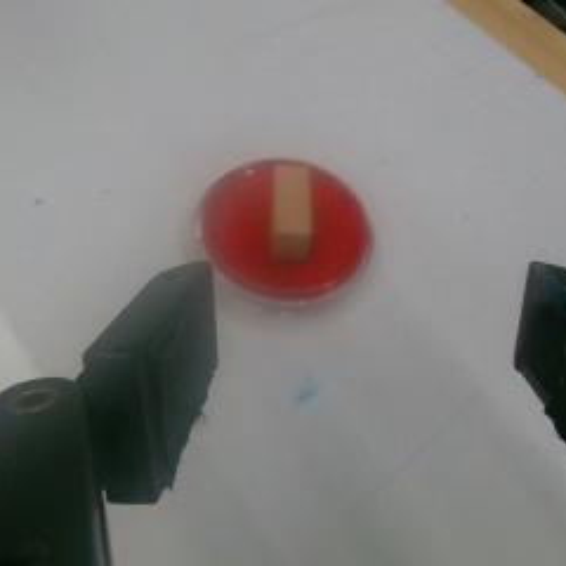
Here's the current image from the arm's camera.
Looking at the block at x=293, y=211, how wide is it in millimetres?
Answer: 16 mm
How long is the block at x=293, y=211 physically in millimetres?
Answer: 42 mm
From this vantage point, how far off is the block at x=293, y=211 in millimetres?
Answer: 206 mm
